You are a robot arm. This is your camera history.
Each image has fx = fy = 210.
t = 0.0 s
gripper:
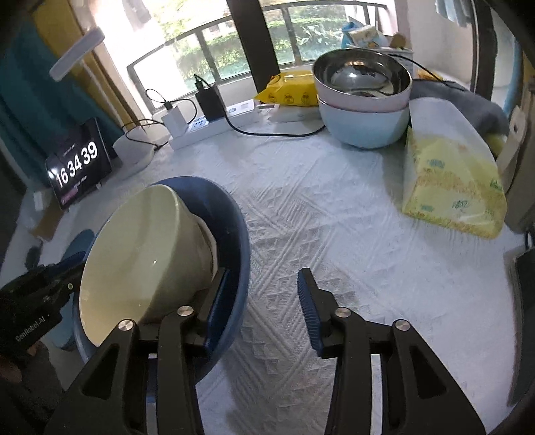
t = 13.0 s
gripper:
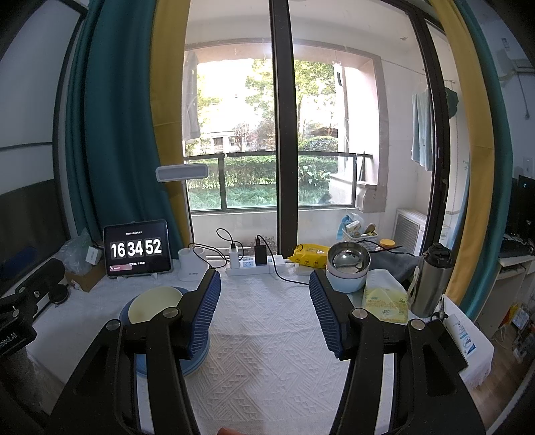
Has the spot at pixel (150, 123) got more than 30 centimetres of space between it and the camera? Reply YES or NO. YES
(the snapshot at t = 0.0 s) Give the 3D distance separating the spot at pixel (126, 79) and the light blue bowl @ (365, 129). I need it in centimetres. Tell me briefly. I'd say 225.5 centimetres.
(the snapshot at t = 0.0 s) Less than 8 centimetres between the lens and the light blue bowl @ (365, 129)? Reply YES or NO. NO
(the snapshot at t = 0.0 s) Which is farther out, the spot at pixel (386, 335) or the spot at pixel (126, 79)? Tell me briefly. The spot at pixel (126, 79), it's more distant.
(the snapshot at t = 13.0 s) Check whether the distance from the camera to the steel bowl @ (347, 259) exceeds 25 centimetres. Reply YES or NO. YES
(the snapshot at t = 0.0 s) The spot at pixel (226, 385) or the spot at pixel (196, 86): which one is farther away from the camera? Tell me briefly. The spot at pixel (196, 86), I'd say.
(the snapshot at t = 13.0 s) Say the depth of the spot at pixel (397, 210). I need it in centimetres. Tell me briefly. It's about 220.3 centimetres away.
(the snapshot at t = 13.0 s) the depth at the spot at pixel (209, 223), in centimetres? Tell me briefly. Roughly 218.0 centimetres from the viewpoint.
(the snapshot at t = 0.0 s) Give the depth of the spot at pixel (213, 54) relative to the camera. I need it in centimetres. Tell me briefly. It's 135.6 centimetres away.
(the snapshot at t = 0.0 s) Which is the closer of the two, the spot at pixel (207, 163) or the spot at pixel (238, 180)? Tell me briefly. Pretty sure it's the spot at pixel (238, 180).
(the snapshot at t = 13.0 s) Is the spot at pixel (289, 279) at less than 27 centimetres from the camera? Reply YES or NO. NO
